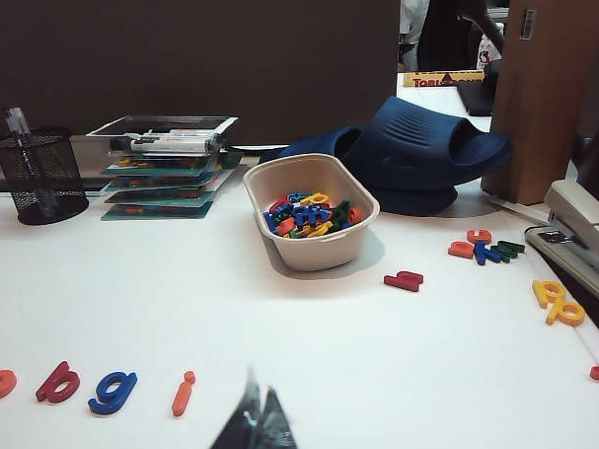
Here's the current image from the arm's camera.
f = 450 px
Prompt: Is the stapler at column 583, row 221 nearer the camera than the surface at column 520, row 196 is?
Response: Yes.

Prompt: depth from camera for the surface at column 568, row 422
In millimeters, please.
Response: It's about 268 millimeters away.

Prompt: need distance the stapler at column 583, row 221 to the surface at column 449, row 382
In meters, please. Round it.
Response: They're about 0.19 meters apart.

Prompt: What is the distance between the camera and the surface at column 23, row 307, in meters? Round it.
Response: The depth is 0.40 meters.

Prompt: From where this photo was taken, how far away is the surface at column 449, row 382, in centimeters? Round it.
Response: Around 30 centimeters.

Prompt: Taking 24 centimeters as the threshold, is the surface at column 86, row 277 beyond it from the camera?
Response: Yes.

